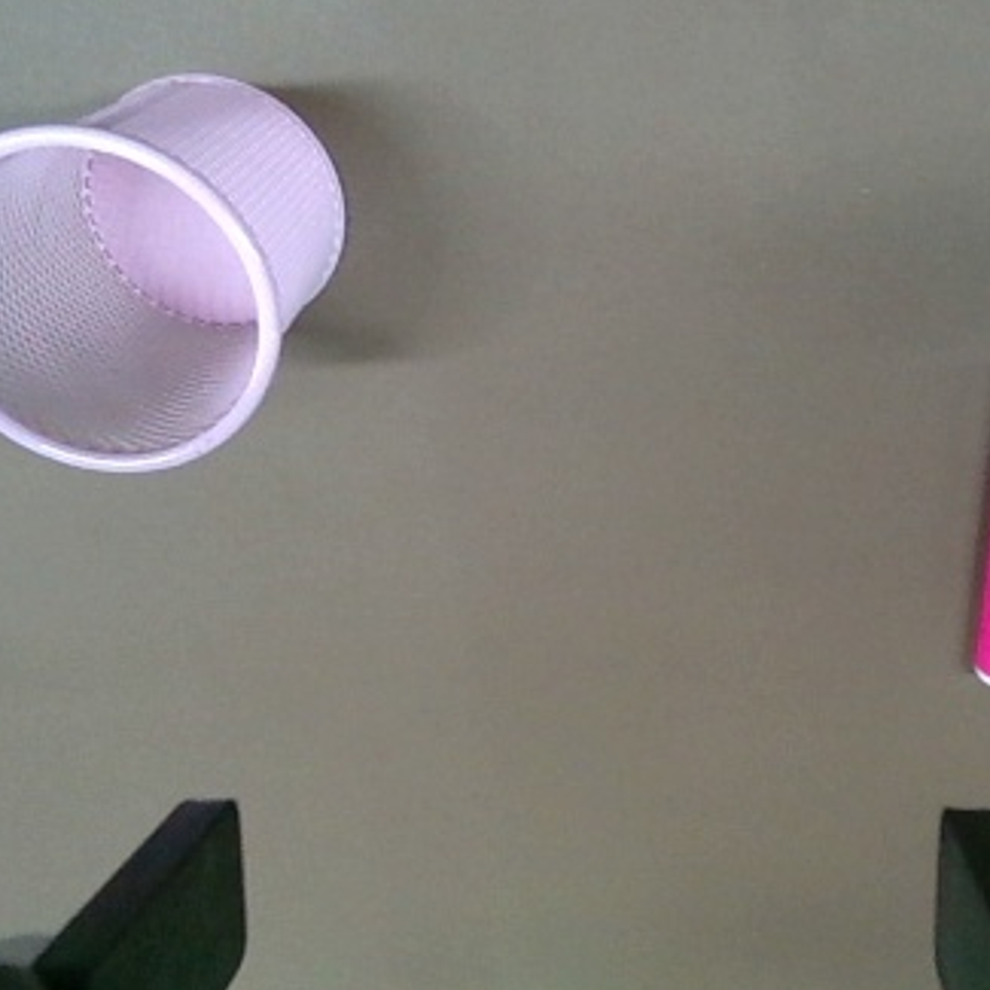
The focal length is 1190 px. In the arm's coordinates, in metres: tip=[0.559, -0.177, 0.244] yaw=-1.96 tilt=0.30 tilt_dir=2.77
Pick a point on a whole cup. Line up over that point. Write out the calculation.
Whole cup: pixel (132, 272)
Where the gripper would land: (626, 334)
Offset right in the image ≈ -0.159 m
Offset up in the image ≈ 0.027 m
Image right, in the arm's axes = (cos(yaw), sin(yaw)) = (cos(-1.96), sin(-1.96)) = (-0.379, -0.925)
Image up, in the arm's axes = (-sin(yaw), cos(yaw)) = (0.925, -0.379)
Move = offset right × image right + offset up × image up = -0.159 × (-0.379, -0.925) + 0.027 × (0.925, -0.379) = (0.085, 0.137) m
Goal = tip + move = (0.559, -0.177) + (0.085, 0.137) = (0.644, -0.040) m
Length of the move = √(0.085² + 0.137²) = 0.161 m
Lined up before the move (within 0.02 m)? 0.161 ≥ 0.02, so no
